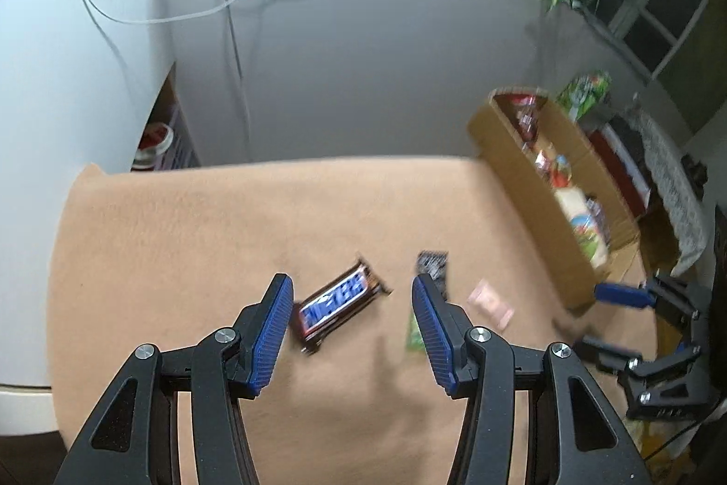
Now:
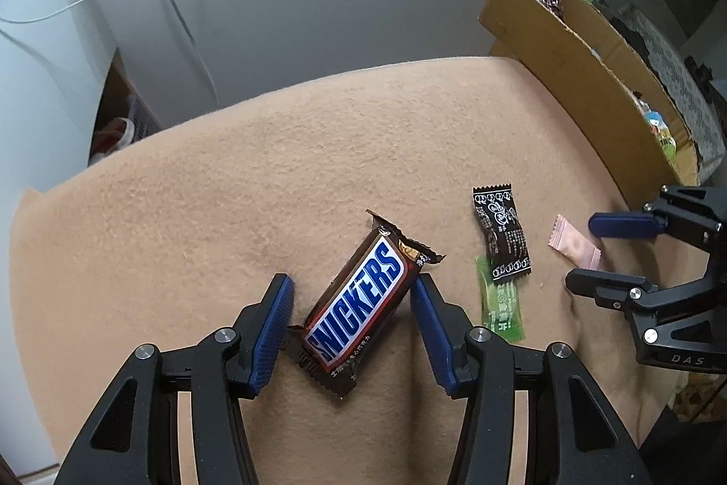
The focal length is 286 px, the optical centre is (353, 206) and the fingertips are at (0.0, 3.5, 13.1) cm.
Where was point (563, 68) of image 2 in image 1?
[517, 179]
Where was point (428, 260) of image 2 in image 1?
[380, 290]
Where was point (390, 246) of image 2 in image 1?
[363, 274]
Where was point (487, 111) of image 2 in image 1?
[447, 202]
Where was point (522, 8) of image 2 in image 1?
[494, 128]
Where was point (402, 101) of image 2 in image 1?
[389, 187]
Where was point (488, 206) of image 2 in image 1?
[427, 264]
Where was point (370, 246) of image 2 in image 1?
[350, 272]
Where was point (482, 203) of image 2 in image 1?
[423, 262]
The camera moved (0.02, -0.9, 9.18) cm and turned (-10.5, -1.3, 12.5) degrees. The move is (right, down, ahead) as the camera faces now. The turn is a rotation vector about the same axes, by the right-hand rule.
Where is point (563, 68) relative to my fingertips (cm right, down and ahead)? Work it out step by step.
Same point in image 1: (517, 179)
Lens distortion: too large to triangulate
Estimated depth ~ 15.7 cm
Right of the camera ~ 16.3 cm
Down from the camera ~ -10.7 cm
Offset = (right, down, depth) - fingertips = (16.3, -10.7, 15.7) - (0.0, 3.5, 13.1) = (16.3, -14.2, 2.6) cm
Between the fingers? no
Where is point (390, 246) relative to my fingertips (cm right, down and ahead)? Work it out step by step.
Same point in image 1: (363, 274)
Lens distortion: small
Corrected for the turn = (363, 274) rotated by (10.5, 1.3, -12.5) degrees = (378, 216)
Disparity in y = 216 - 246 = -30 px
Pixels from centre = 216 - 206 = 10 px
Depth = (focal length * move down - pixels from centre * move ahead) / disparity = (286 * (-0.9) - 10 * 9.18) / (-30) = (-257.4 - 91.8) / (-30) = -349.2 / (-30) = 11.6 cm
Right of the camera = (x - centre x) * depth / focal length = (390 - 353) * 11.6 / 286 = 1.5 cm
Down from the camera = (y - centre y) * depth / focal length = (246 - 206) * 11.6 / 286 = 1.6 cm
Offset = (right, down, depth) - fingertips = (1.5, 1.6, 11.6) - (0.0, 3.5, 13.1) = (1.5, -1.9, -1.5) cm
Between the fingers? no
